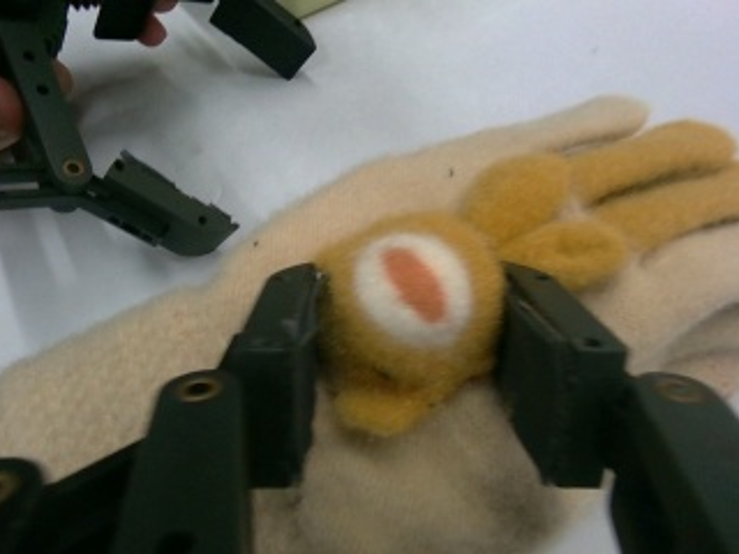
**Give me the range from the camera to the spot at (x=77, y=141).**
That's 0.137 m.

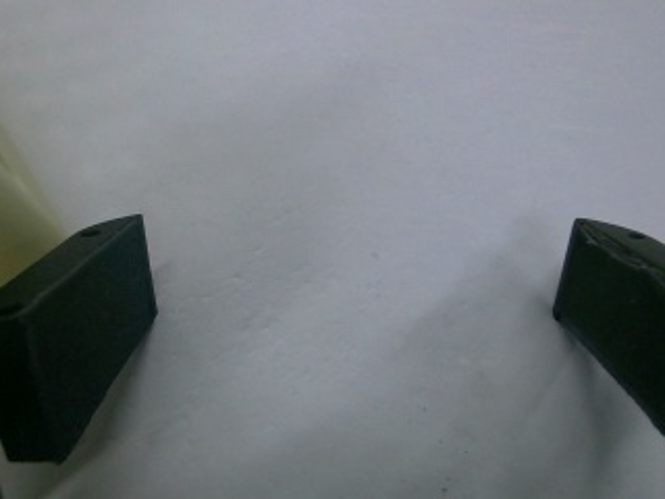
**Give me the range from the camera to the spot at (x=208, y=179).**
That's 0.112 m.

